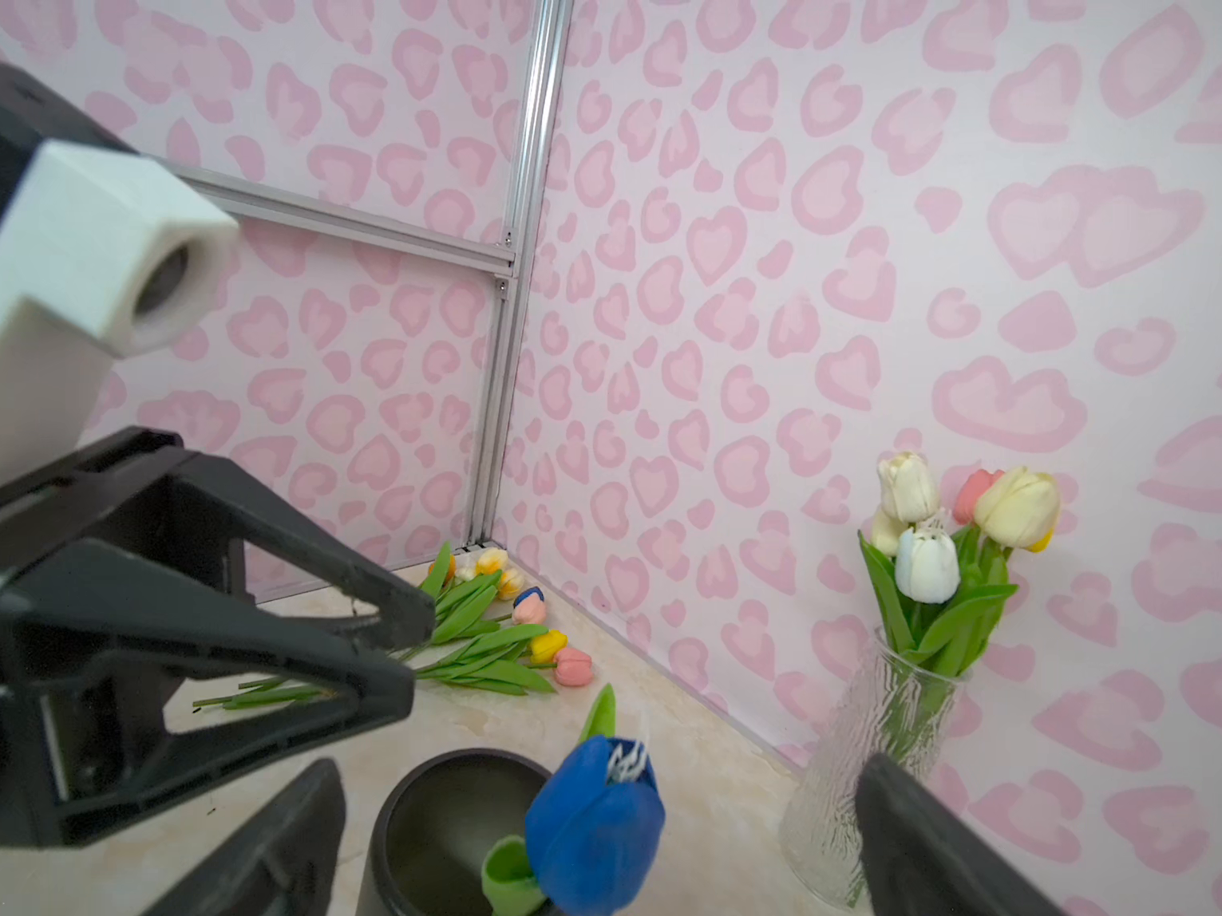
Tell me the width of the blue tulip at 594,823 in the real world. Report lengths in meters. 0.032 m.
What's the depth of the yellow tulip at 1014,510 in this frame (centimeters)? 31.1 cm.
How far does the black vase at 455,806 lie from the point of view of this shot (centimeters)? 20.6 cm.
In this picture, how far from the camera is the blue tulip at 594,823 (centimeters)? 12.1 cm.
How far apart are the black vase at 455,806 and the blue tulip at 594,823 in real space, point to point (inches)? 4.4 in.
